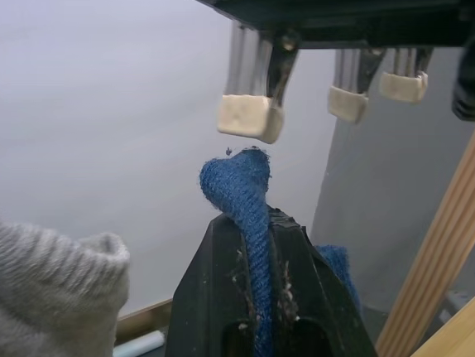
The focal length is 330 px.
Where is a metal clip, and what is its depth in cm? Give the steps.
Pixel: (356, 65)
Edges: (335, 74), (369, 86)
Size in the image = √((369 − 335)² + (86 − 74)²) = 36 px
Real size ≈ 1.7 cm
Distance = focal length × real size ÷ size in the image = 330 × 1.7 ÷ 36 = 15.6 cm
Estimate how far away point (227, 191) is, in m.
0.082
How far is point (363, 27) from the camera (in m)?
0.088
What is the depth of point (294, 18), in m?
0.092
